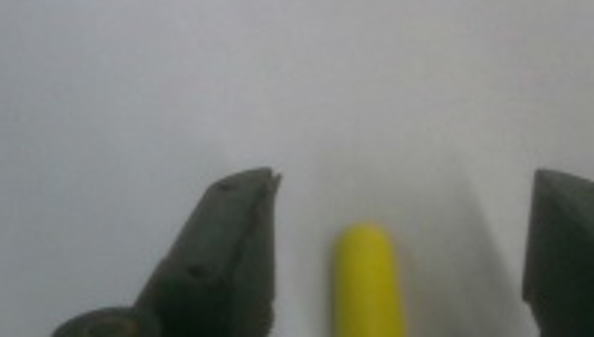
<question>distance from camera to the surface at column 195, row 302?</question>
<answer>Approx. 2.7 in.</answer>
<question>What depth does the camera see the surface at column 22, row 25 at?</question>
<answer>Approx. 5.6 in.</answer>
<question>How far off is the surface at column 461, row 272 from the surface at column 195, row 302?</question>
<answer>Approx. 2.7 in.</answer>
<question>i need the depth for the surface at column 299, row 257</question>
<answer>Approx. 5.0 in.</answer>
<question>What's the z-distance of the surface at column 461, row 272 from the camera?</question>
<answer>Approx. 4.8 in.</answer>
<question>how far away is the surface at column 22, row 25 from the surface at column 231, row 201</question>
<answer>Approx. 3.1 in.</answer>
